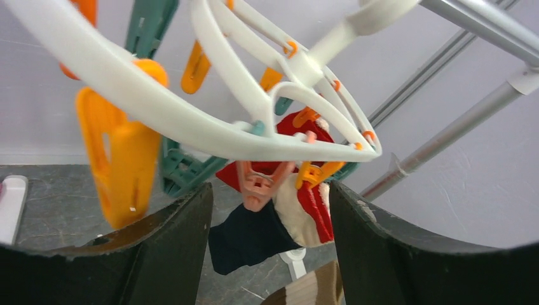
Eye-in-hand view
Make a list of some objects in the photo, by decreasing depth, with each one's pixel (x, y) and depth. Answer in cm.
white plastic object: [293, 258]; 60.6 cm
white plastic object: [13, 196]; 43.5 cm
orange plastic clothespin: [314, 175]; 24.9 cm
orange plastic clothespin: [122, 153]; 8.5 cm
white plastic drying hanger: [64, 32]; 6.1 cm

